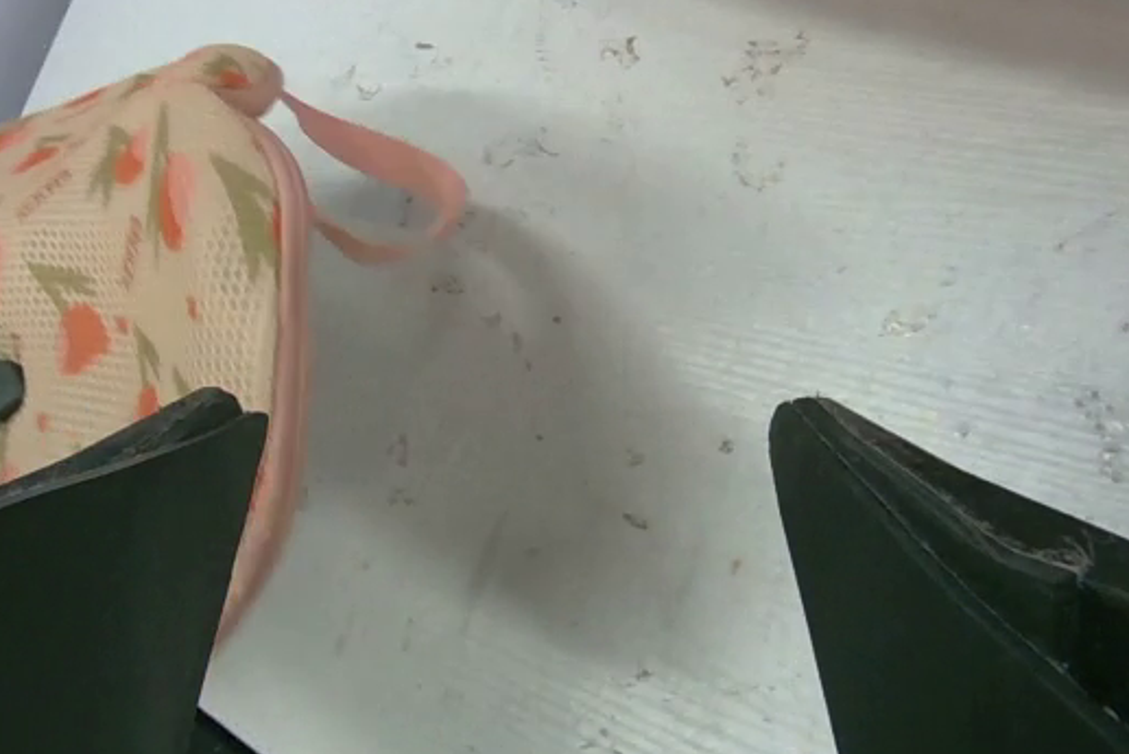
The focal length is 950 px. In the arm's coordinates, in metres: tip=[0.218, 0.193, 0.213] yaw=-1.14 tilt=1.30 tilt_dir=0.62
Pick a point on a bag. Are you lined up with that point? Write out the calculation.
Bag: at (88, 254)
Where the gripper would land if lowered vertically: (857, 539)
Error right in the picture ~ -0.162 m
Error up in the picture ~ 0.071 m
Picture right, in the arm's axes = (cos(yaw), sin(yaw)) = (cos(-1.14), sin(-1.14)) = (0.418, -0.909)
Picture up, in the arm's axes = (-sin(yaw), cos(yaw)) = (0.909, 0.418)
Move = error right * picture right + error up * picture up = -0.162 * (0.418, -0.909) + 0.071 * (0.909, 0.418) = (-0.003, 0.177) m
Goal = tip + move = (0.218, 0.193) + (-0.003, 0.177) = (0.215, 0.370) m
Length of the move = sqrt((-0.003)**2 + 0.177**2) = 0.177 m
Lined up (within 0.02 m)? 0.177 >= 0.02, so no
